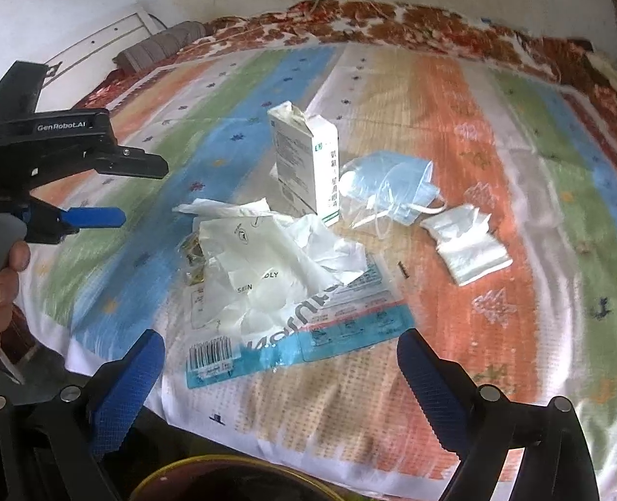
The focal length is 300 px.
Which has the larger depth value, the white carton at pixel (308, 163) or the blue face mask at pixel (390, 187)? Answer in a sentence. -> From the camera's viewpoint, the farther of the white carton at pixel (308, 163) and the blue face mask at pixel (390, 187) is the blue face mask.
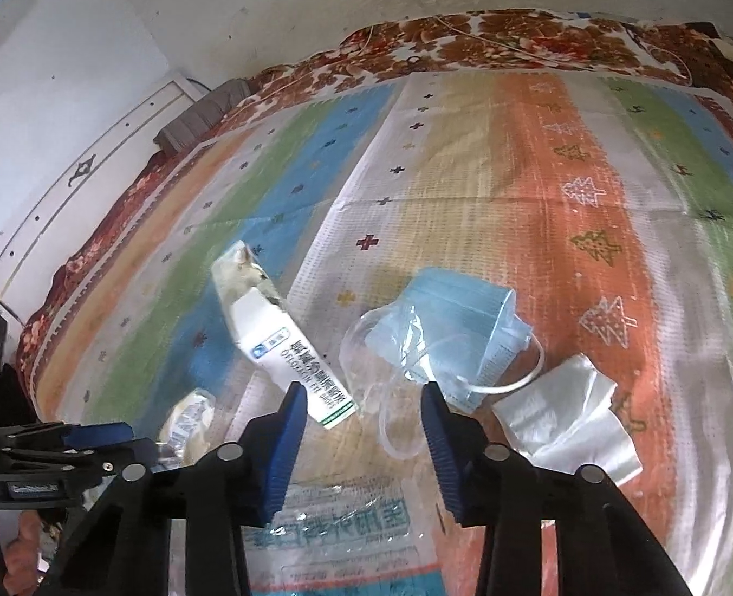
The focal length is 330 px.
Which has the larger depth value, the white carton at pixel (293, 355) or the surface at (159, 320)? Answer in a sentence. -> From the camera's viewpoint, the farther of the white carton at pixel (293, 355) and the surface at (159, 320) is the surface at (159, 320).
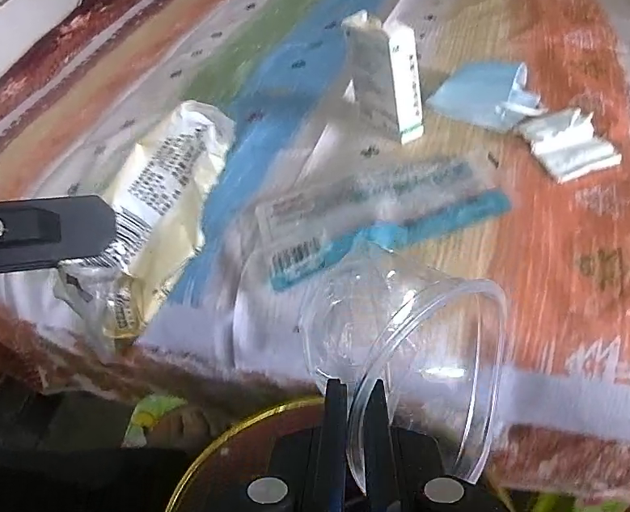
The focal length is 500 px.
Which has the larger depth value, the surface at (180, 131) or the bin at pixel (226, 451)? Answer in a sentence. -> From the camera's viewpoint, the farther of the surface at (180, 131) and the bin at pixel (226, 451) is the bin at pixel (226, 451).
